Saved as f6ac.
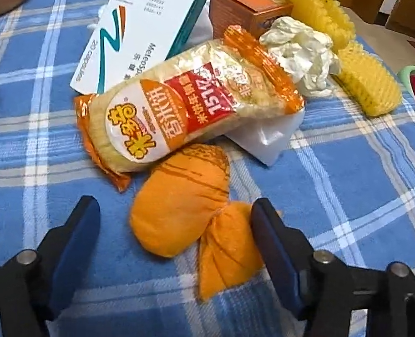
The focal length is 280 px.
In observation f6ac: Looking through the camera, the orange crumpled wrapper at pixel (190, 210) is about 109 millimetres away.
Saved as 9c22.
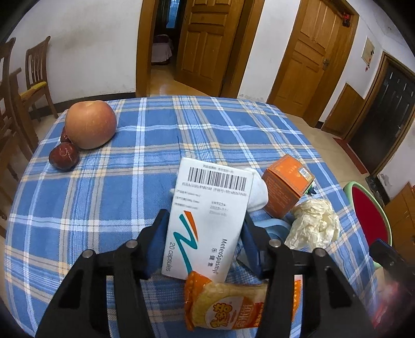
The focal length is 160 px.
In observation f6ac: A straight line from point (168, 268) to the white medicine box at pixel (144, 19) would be 124 millimetres long.
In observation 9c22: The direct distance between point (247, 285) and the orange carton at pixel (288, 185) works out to 91 millimetres.
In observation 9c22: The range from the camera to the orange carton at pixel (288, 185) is 130 millimetres.
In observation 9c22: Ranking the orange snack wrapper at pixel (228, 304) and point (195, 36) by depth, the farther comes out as point (195, 36).
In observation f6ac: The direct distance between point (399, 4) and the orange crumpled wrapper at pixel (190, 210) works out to 2650 millimetres.
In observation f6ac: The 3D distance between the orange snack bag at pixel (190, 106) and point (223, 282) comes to 76 millimetres.
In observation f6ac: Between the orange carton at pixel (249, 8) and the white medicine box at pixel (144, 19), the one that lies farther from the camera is the orange carton.
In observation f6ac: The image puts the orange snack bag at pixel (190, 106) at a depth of 116 millimetres.
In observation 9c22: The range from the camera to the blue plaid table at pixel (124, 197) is 148 millimetres.
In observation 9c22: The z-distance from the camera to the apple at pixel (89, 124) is 149 millimetres.
